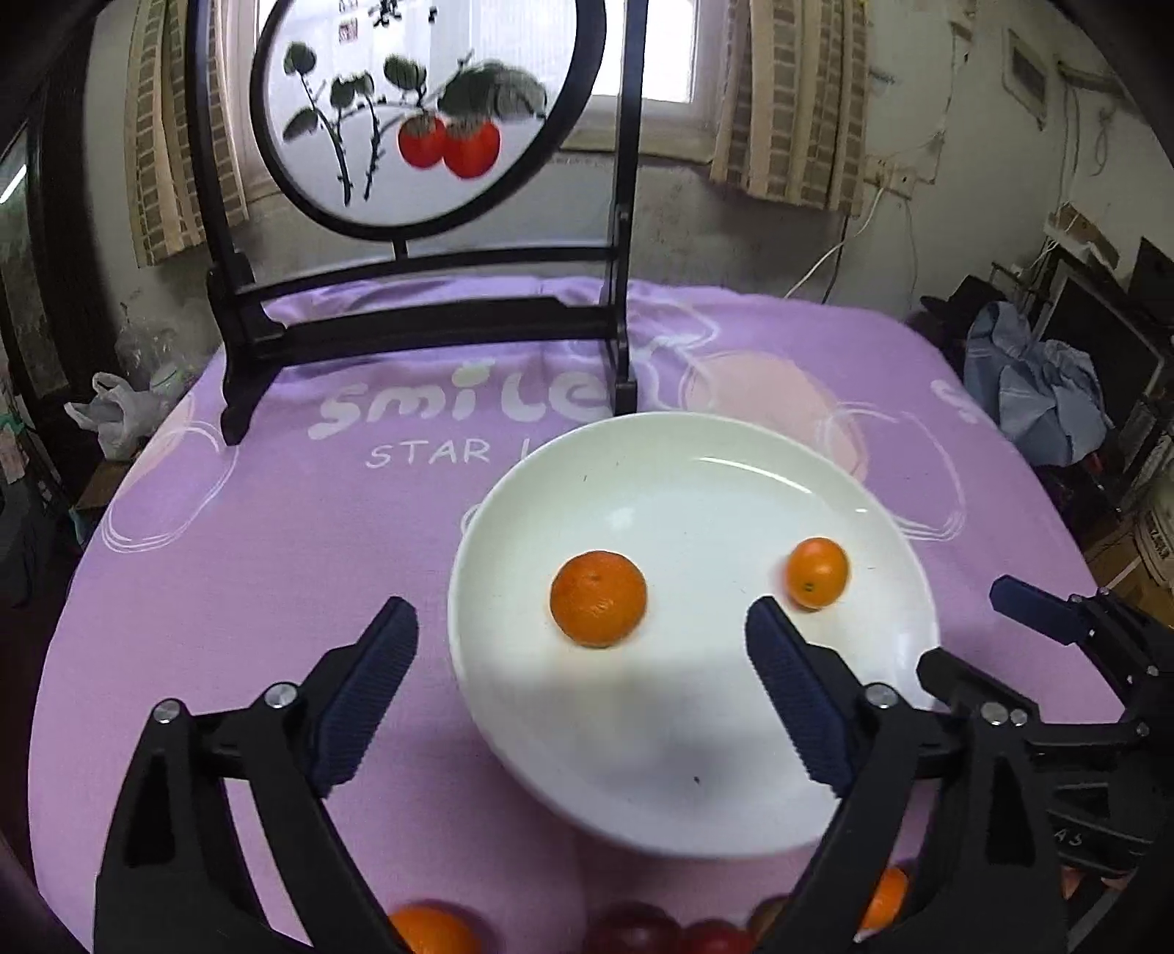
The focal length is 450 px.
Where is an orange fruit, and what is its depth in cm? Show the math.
Position in the image: (596, 591)
Edges: (558, 625), (638, 569)
Apparent span = sqrt((638 - 558)^2 + (625 - 569)^2) = 98 px
Physical span: about 4.4 cm
Distance from the camera = focal length * physical span / apparent span = 450 * 4.4 / 98 = 20.2 cm
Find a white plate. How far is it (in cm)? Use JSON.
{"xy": [654, 740], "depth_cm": 17.6}
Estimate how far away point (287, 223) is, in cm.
73.2
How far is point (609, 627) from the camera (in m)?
0.19
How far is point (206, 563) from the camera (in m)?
0.22
